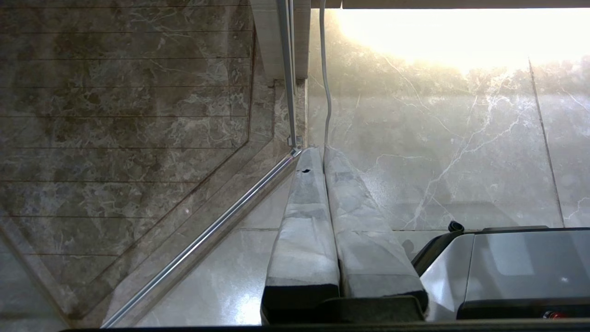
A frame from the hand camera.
Q1. Is it more than 300 mm from the camera to point column 487, row 291?
A1. Yes.

Q2. Is it more than 1000 mm from the camera to point column 144, row 183?
A2. No.

Q3. Is it more than 300 mm from the camera to point column 148, row 151?
A3. Yes.

Q4. Is it more than 540 mm from the camera to point column 29, row 91?
A4. Yes.

Q5. Is it more than 940 mm from the camera to point column 20, row 246?
A5. No.

Q6. Is it more than 500 mm from the camera to point column 466, row 207?
A6. Yes.

